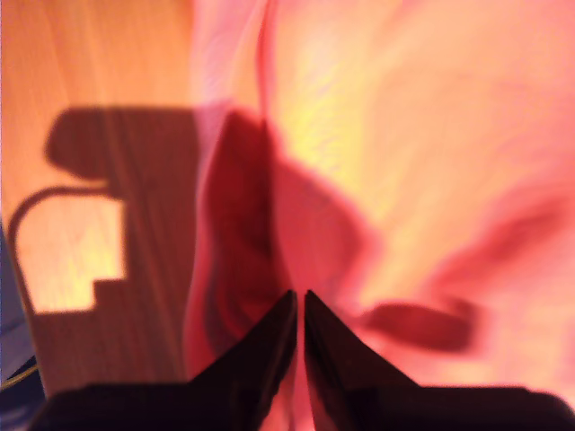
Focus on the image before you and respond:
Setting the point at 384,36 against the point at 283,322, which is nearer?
the point at 283,322

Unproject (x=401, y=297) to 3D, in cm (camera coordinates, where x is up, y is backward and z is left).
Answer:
(-4.0, -19.8, -5.2)

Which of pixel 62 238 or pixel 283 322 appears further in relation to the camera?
pixel 62 238

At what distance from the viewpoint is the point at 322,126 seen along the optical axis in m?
0.191

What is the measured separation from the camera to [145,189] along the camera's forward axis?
18.2cm

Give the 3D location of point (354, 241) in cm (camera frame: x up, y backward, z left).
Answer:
(-1.3, -19.5, -2.9)

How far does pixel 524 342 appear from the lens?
0.673 feet

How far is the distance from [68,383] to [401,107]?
7.66 inches

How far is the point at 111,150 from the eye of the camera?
180 mm

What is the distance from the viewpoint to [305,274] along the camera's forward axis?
19.1cm

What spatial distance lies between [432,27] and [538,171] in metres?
0.089

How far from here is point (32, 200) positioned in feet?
0.570

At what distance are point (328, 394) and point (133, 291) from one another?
0.121 m

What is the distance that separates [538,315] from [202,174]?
17.9cm

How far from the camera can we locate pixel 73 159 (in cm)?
17.7

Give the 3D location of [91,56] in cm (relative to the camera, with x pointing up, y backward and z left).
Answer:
(6.9, -17.9, 8.8)

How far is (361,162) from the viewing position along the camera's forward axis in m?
0.196

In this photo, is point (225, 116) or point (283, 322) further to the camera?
point (225, 116)

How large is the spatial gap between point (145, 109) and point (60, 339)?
0.346ft

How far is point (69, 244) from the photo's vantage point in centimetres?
17.6

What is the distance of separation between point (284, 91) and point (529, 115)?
0.410 ft
